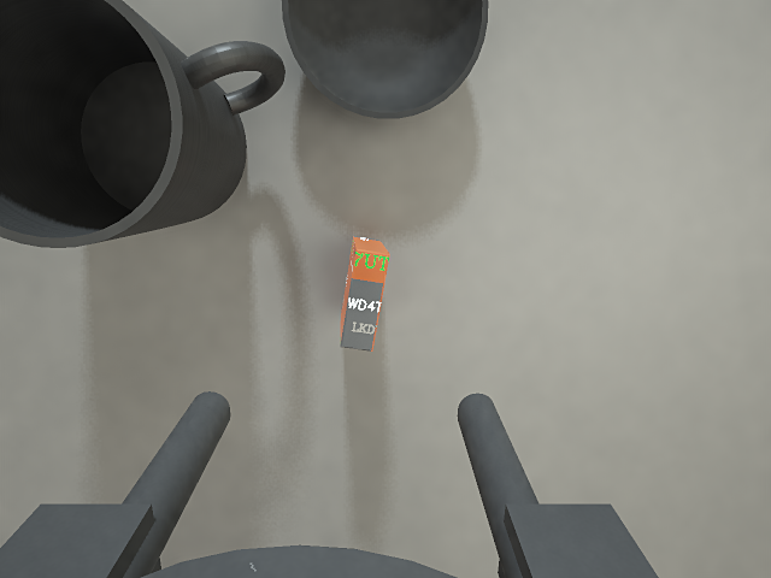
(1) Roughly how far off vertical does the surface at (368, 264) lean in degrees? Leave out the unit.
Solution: 90
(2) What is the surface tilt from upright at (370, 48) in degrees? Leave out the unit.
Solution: 90
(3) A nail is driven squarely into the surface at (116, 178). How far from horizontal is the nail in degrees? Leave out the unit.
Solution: 90
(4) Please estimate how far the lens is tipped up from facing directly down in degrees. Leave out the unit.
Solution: 13
